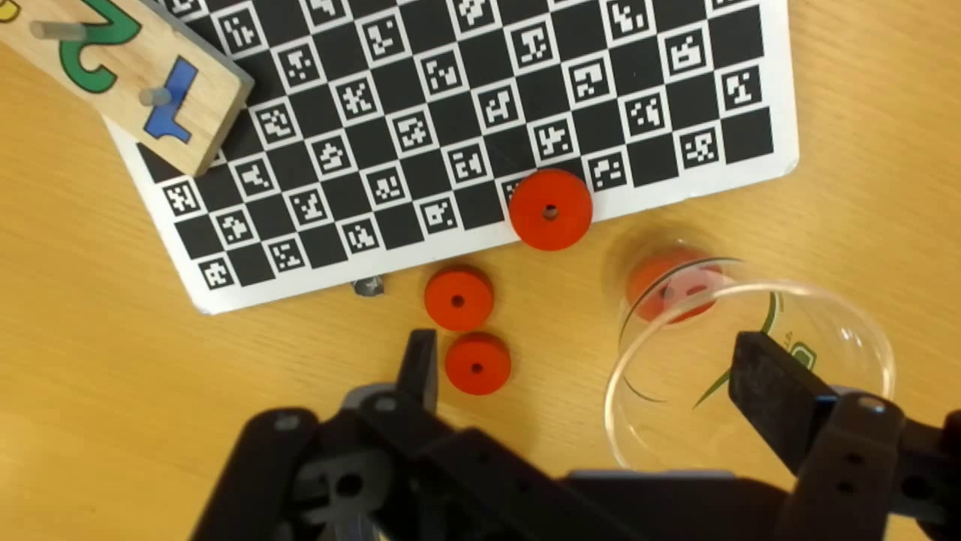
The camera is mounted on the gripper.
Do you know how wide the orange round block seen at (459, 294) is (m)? Approximately 0.036 m.
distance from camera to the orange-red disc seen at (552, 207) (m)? Approximately 0.252 m.
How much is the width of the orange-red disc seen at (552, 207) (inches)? Approximately 1.4 in.
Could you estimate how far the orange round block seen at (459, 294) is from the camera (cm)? Approximately 28.7 cm.
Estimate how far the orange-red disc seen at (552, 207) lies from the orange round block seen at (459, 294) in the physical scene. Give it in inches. Approximately 2.7 in.
